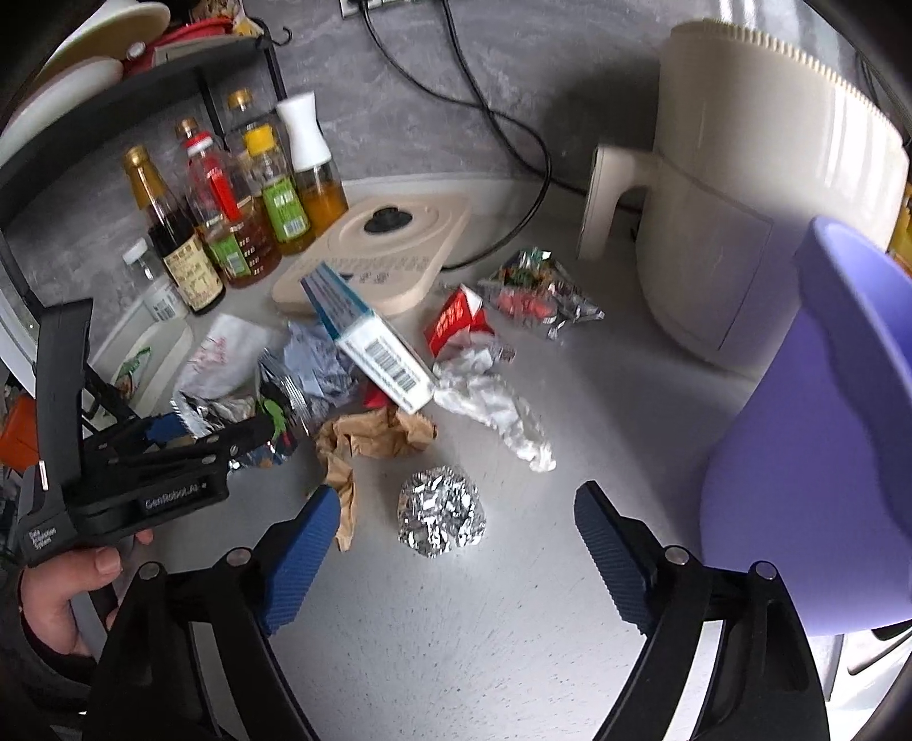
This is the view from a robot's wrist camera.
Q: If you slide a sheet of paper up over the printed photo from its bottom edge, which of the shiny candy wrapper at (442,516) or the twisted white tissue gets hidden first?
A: the shiny candy wrapper
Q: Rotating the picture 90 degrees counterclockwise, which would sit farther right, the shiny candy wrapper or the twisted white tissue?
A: the shiny candy wrapper
